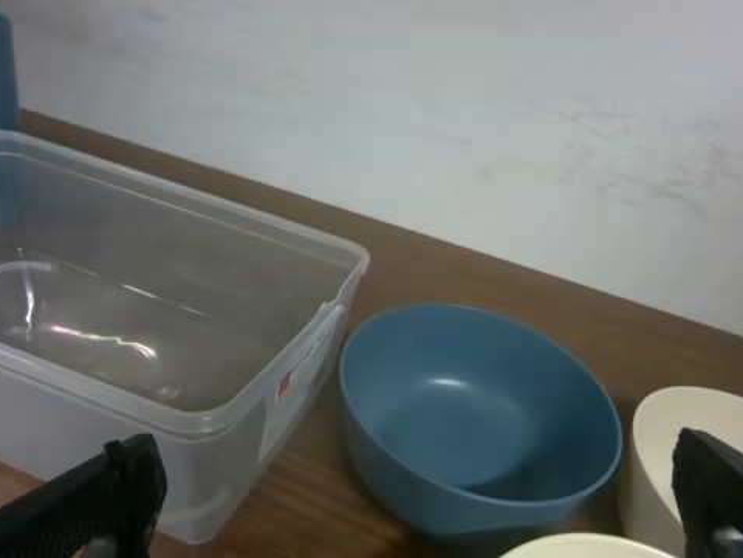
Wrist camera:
gap between jaw tips and the container at x=133, y=304? Tell me briefly.

About 367 millimeters straight-line.

Measure the sideways offset of the blue bowl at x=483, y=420 from the jaws. Tell me briefly.

For the blue bowl: 55 millimeters to the right.

Distance from the jaw tips to the blue bowl along the approach axis? Tell me briefly.

Roughly 214 millimeters ahead of the tips.

